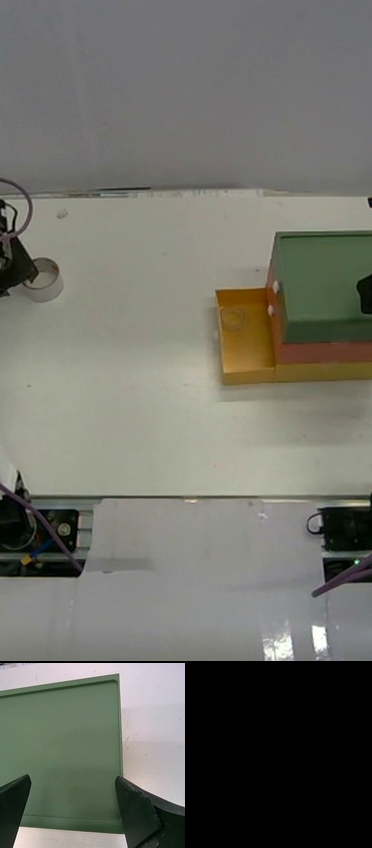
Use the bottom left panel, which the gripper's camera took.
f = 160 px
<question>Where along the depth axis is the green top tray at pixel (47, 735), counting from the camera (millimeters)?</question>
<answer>195</answer>
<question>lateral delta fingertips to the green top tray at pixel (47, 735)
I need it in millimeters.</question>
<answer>left 33</answer>
